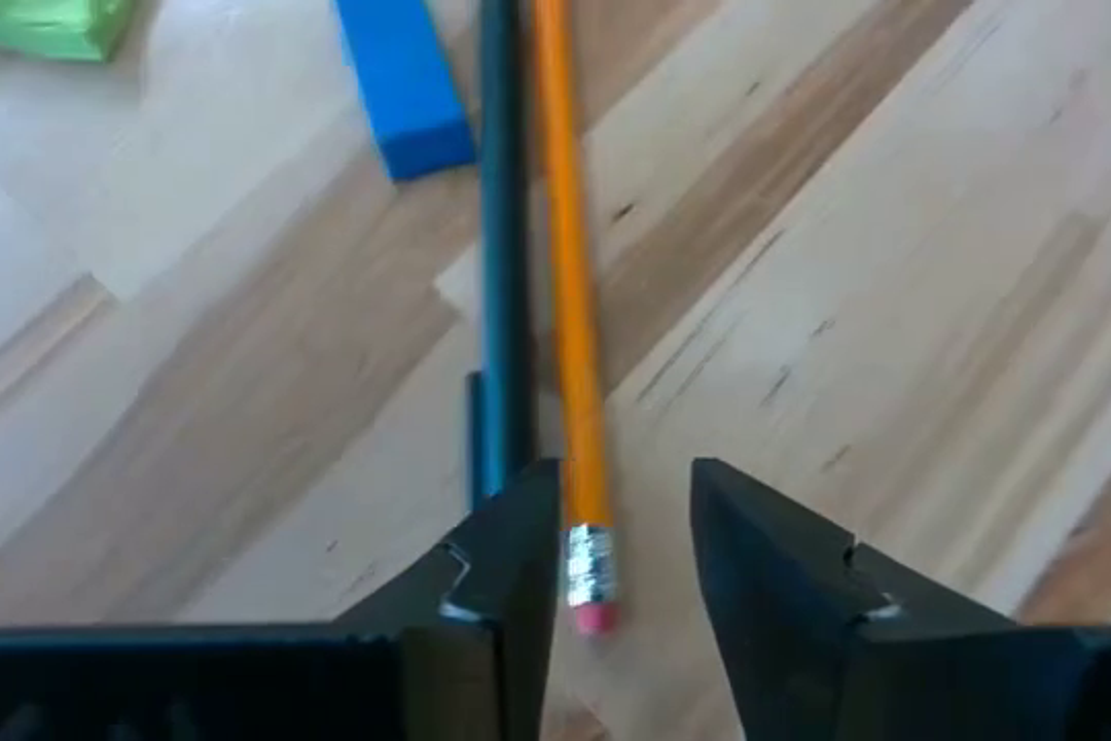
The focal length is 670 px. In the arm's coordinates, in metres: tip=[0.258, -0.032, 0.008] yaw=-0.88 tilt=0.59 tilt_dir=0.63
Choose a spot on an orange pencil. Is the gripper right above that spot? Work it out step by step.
Orange pencil: pixel (593, 573)
Spot straight below the gripper: (621, 501)
Offset right in the image ≈ -0.006 m
Offset up in the image ≈ -0.013 m
Image right, in the arm's axes = (cos(yaw), sin(yaw)) = (cos(-0.88), sin(-0.88)) = (0.637, -0.771)
Image up, in the arm's axes = (-sin(yaw), cos(yaw)) = (0.771, 0.637)
Move = offset right · image right + offset up · image up = -0.006 · (0.637, -0.771) + (-0.013) · (0.771, 0.637) = (-0.014, -0.004) m
Goal = tip + move = (0.258, -0.032) + (-0.014, -0.004) = (0.244, -0.036) m
Distance to move = √((-0.014)² + (-0.004)²) = 0.015 m
Lined up (within 0.02 m)? 0.015 < 0.02, so yes
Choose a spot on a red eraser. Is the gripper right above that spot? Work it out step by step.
Red eraser: pixel (597, 616)
Spot straight below the gripper: (621, 501)
Offset right in the image ≈ -0.005 m
Offset up in the image ≈ -0.022 m
Image right, in the arm's axes = (cos(yaw), sin(yaw)) = (cos(-0.88), sin(-0.88)) = (0.637, -0.771)
Image up, in the arm's axes = (-sin(yaw), cos(yaw)) = (0.771, 0.637)
Move = offset right · image right + offset up · image up = -0.005 · (0.637, -0.771) + (-0.022) · (0.771, 0.637) = (-0.020, -0.010) m
Goal = tip + move = (0.258, -0.032) + (-0.020, -0.010) = (0.238, -0.042) m
Distance to move = √((-0.020)² + (-0.010)²) = 0.022 m
Lined up (within 0.02 m)? 0.022 ≥ 0.02, so no
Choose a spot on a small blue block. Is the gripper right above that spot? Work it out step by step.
Small blue block: pixel (410, 93)
Spot straight below the gripper: (621, 501)
Offset right in the image ≈ -0.045 m
Offset up in the image ≈ 0.087 m
Image right, in the arm's axes = (cos(yaw), sin(yaw)) = (cos(-0.88), sin(-0.88)) = (0.637, -0.771)
Image up, in the arm's axes = (-sin(yaw), cos(yaw)) = (0.771, 0.637)
Move = offset right · image right + offset up · image up = -0.045 · (0.637, -0.771) + 0.087 · (0.771, 0.637) = (0.038, 0.090) m
Goal = tip + move = (0.258, -0.032) + (0.038, 0.090) = (0.296, 0.058) m
Distance to move = √(0.038² + 0.090²) = 0.098 m
Lined up (within 0.02 m)? 0.098 ≥ 0.02, so no
